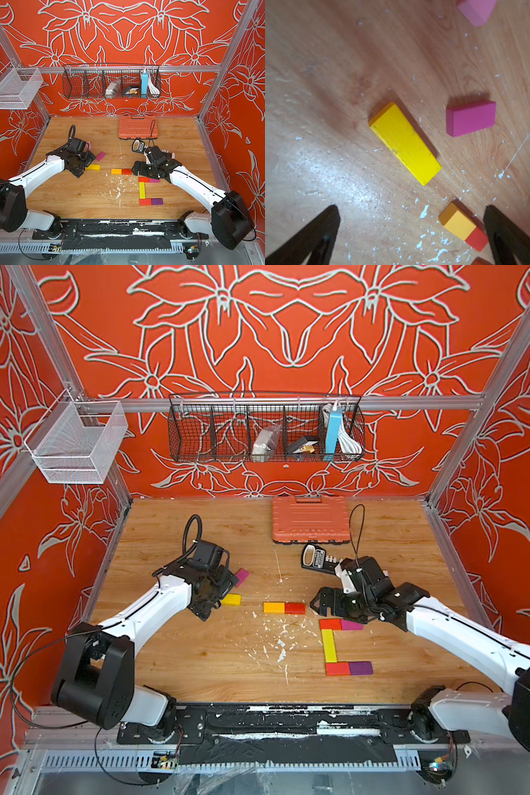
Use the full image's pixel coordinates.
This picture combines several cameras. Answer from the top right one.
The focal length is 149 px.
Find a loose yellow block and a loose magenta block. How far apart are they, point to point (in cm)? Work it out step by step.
Loose yellow block: pixel (405, 143), depth ~ 14.4 cm
Loose magenta block: pixel (470, 118), depth ~ 16.5 cm
Offset across the image ~ 7.5 cm
Depth offset = 16.5 - 14.4 = 2.1 cm
Distance = sqrt(offset across the image**2 + depth offset**2) = sqrt(7.5**2 + 2.1**2) = 7.8 cm
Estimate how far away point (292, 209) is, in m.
0.133
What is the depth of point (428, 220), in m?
0.204
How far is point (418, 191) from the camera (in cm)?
18.4
